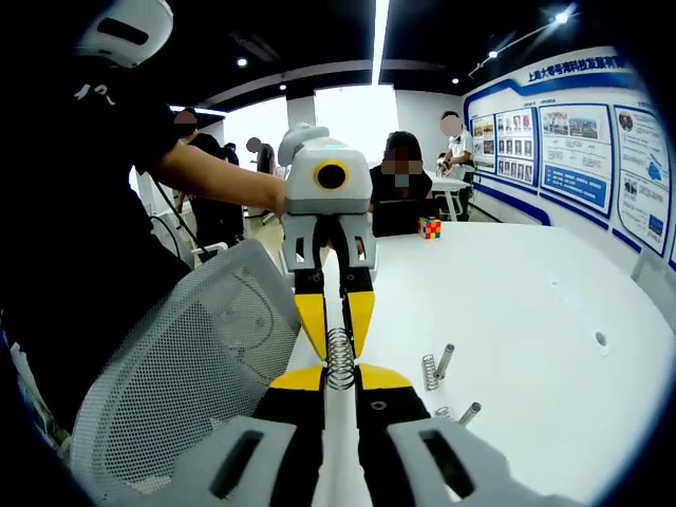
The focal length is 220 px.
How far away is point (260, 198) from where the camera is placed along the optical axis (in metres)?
0.278

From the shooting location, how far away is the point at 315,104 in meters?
3.861

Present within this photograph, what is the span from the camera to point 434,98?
3.457m

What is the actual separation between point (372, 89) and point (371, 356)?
498.4 cm

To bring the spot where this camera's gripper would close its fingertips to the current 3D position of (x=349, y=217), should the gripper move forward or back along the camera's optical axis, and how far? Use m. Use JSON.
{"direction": "forward", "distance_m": 0.077}

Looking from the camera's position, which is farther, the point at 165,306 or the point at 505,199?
the point at 505,199

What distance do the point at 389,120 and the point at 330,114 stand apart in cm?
123.5

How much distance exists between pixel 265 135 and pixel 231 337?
5.211m

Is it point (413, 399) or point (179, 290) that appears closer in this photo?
point (413, 399)

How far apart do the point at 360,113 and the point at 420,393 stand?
485.2 centimetres

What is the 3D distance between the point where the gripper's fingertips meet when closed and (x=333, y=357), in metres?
0.010

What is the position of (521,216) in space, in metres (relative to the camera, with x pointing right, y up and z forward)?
(2.509, 0.634, 2.329)

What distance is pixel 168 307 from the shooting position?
0.678 feet

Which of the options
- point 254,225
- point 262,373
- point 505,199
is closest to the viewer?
point 262,373

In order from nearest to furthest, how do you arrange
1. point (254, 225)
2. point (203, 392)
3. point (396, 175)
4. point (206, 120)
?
point (203, 392), point (396, 175), point (254, 225), point (206, 120)

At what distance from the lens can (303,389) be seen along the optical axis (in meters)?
0.077

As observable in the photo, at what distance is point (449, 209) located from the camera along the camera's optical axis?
2.093 m

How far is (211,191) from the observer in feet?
0.890

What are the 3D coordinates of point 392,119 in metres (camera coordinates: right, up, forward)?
(1.038, 2.907, 3.839)

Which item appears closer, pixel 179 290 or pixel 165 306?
pixel 165 306

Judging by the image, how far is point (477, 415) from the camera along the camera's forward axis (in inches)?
7.01

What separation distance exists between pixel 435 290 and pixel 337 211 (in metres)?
0.309

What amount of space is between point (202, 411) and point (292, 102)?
5276mm

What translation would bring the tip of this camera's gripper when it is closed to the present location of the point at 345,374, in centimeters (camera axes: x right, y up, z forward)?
(-0.2, -0.1, -1.3)

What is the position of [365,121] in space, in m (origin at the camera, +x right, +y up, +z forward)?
(0.496, 2.865, 3.930)

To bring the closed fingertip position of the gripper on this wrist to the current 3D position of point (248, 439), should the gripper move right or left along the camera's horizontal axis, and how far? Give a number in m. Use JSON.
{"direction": "left", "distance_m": 0.031}

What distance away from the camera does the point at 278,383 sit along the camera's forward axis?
7.9 cm
